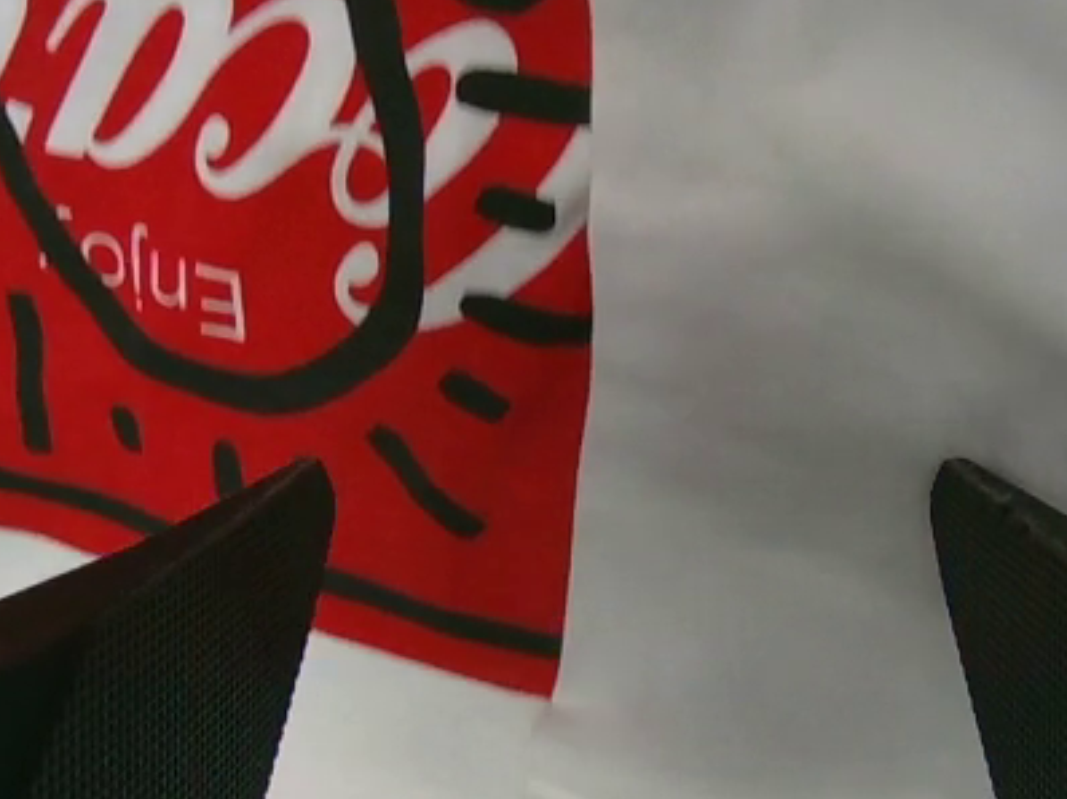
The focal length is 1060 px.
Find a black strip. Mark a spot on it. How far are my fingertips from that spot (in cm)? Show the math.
Where the fingertips would meet: pixel (629, 485), depth ~ 14.9 cm
Black strip: pixel (390, 446), depth ~ 18.2 cm
Forward = object depth - fingertip depth = 18.2 - 14.9 = 3.3 cm
Right of the fingertips ~ -4.2 cm
Down from the fingertips ~ -0.2 cm
Total distance = sqrt(forward**2 + right**2 + down**2) = sqrt(3.3**2 + (-4.2)**2 + (-0.2)**2) = 5.3 cm
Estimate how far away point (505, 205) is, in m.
0.159
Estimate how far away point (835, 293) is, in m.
0.150
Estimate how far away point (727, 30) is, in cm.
14.0
